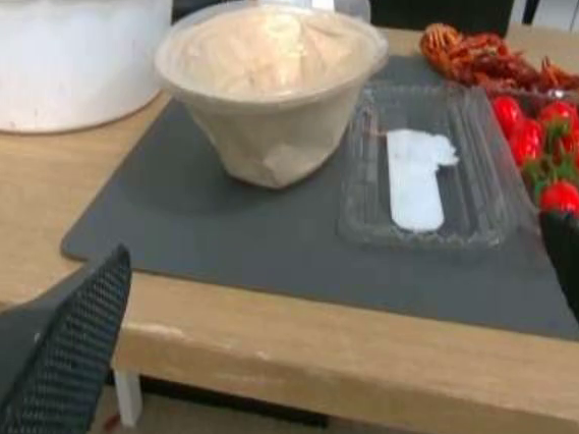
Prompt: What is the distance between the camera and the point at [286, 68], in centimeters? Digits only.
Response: 42.1

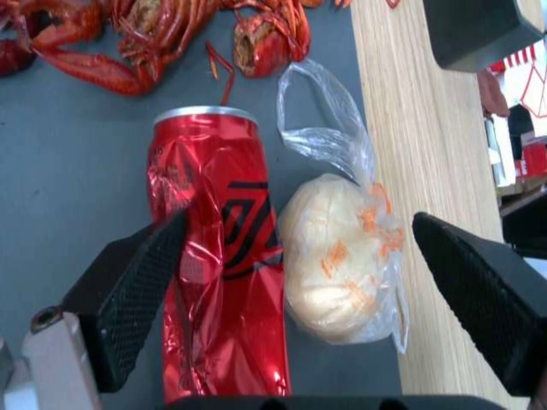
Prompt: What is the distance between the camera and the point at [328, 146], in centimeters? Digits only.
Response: 21.1

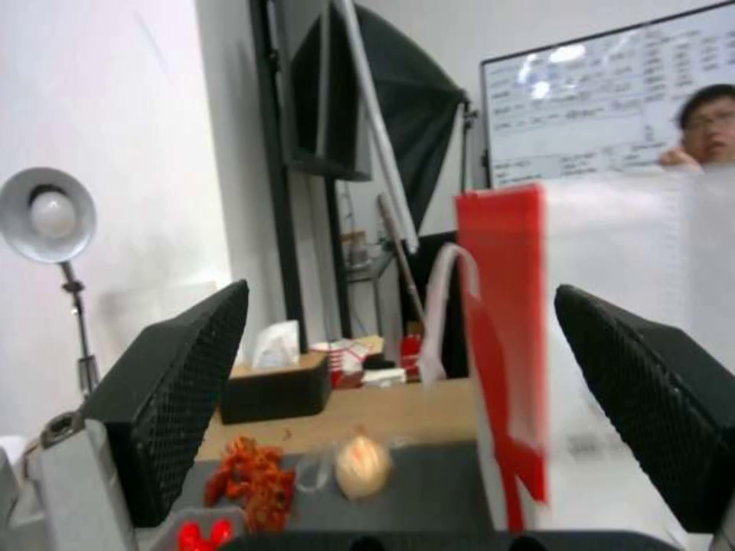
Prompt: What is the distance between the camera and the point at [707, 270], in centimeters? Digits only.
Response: 22.6

